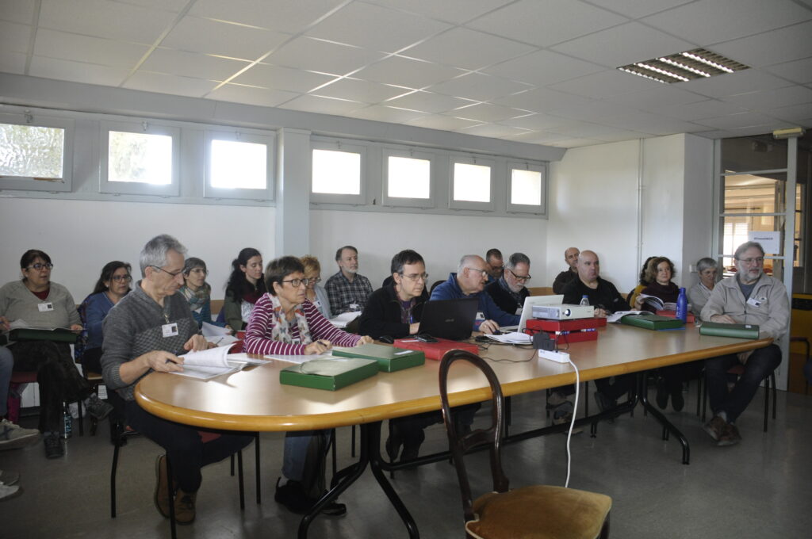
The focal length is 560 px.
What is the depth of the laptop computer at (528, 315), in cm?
337.3
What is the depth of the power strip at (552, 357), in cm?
271.1
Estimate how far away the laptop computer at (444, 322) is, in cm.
309.0
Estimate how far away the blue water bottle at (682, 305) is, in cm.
414.8
